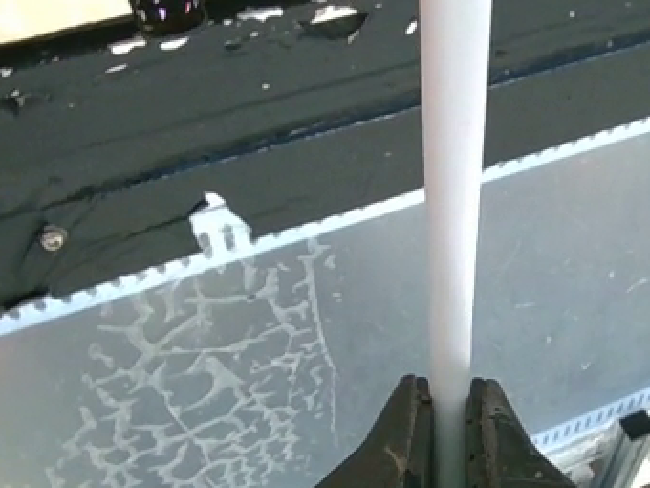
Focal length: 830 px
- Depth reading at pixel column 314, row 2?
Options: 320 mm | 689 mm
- 320 mm
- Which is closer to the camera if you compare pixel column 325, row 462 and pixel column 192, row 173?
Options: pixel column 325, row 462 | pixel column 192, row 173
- pixel column 325, row 462
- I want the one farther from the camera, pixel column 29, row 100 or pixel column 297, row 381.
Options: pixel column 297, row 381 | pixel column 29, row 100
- pixel column 297, row 381
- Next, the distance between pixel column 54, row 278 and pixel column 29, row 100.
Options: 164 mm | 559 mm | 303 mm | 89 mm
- 89 mm
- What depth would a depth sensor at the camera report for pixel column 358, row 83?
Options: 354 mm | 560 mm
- 354 mm
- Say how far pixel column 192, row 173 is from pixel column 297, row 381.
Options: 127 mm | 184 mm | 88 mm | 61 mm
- 184 mm
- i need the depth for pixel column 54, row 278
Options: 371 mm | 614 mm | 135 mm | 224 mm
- 371 mm
